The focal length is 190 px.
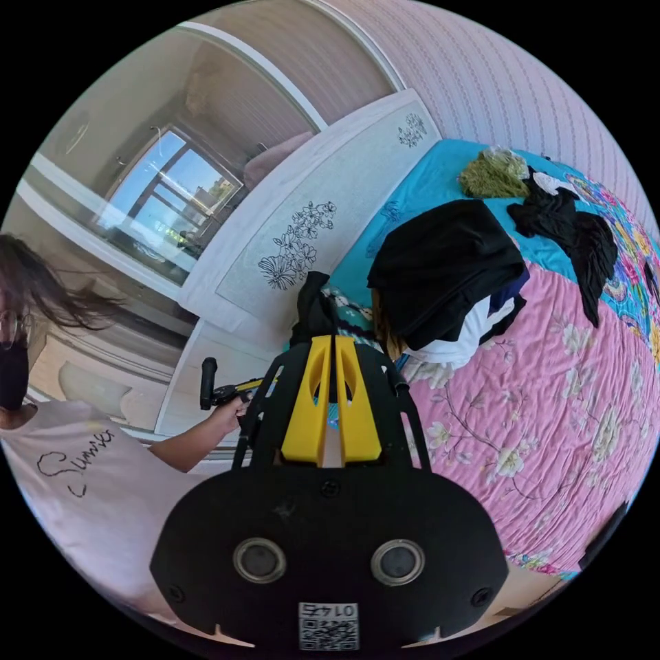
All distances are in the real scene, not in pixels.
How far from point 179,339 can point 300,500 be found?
3.647 feet

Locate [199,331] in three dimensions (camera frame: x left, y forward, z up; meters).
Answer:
(0.658, 0.831, 0.026)

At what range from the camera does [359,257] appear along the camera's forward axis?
0.932m

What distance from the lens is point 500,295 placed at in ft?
1.149

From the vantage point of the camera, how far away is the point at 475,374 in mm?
504

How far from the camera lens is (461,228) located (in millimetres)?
290

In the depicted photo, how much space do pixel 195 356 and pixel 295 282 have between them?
656 millimetres

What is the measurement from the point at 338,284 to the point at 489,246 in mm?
738

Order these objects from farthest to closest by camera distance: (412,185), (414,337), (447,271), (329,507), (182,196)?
(412,185) > (182,196) > (414,337) > (447,271) > (329,507)

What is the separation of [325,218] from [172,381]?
3.924 ft

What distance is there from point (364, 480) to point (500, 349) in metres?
0.682

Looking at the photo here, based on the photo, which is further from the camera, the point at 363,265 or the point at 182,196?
the point at 363,265

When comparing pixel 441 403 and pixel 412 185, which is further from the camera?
pixel 412 185

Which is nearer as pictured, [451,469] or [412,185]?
[451,469]

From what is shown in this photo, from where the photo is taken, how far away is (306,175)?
657mm

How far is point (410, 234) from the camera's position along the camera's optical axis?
1.420 ft

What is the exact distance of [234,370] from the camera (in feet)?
3.425

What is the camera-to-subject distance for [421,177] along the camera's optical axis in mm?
849

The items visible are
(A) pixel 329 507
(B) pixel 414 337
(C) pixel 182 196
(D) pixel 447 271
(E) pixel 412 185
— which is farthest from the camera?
(E) pixel 412 185

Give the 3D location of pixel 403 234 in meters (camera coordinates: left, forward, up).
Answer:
(-0.196, 0.460, 0.276)

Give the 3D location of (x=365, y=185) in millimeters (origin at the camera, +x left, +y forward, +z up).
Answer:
(-175, 813, 785)

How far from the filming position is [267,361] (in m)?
1.165

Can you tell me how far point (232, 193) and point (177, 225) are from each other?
258 mm
